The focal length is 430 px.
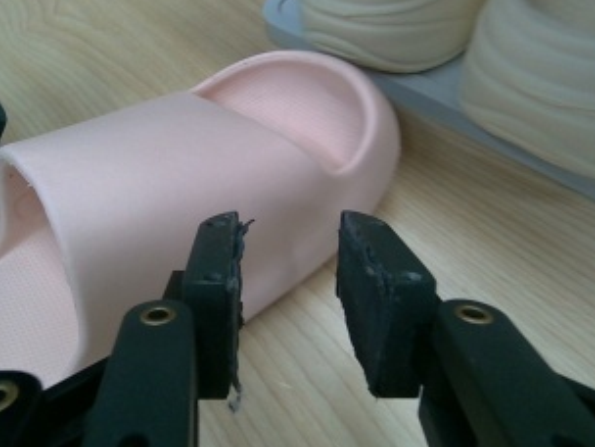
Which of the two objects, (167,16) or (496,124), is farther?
(167,16)

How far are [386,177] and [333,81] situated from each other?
43mm

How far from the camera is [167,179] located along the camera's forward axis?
0.398ft

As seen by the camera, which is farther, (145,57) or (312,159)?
(145,57)

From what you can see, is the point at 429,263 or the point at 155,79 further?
the point at 155,79

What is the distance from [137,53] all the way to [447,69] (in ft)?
0.62

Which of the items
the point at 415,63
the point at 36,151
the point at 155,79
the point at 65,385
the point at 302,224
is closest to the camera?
the point at 65,385

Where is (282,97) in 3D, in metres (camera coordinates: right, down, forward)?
(-0.007, -0.053, 0.181)

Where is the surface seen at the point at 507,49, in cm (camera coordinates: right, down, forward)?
(6.6, -5.5, 14.1)

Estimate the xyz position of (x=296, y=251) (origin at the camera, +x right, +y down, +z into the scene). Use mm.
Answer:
(-1, 10, 155)

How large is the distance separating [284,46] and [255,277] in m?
0.15

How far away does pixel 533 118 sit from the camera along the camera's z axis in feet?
0.48

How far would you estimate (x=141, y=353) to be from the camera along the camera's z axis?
61 millimetres

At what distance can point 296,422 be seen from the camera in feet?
0.48

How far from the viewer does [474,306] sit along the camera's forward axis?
0.251 feet

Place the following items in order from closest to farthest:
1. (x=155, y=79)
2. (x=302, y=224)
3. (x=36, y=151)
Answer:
(x=36, y=151) < (x=302, y=224) < (x=155, y=79)

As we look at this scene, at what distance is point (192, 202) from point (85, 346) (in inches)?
1.89

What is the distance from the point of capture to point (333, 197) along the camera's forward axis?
0.15 metres

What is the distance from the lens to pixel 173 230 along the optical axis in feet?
0.39

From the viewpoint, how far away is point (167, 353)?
0.201ft

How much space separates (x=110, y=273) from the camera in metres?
0.11

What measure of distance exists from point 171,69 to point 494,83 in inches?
7.20

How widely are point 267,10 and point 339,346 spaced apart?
0.636 feet
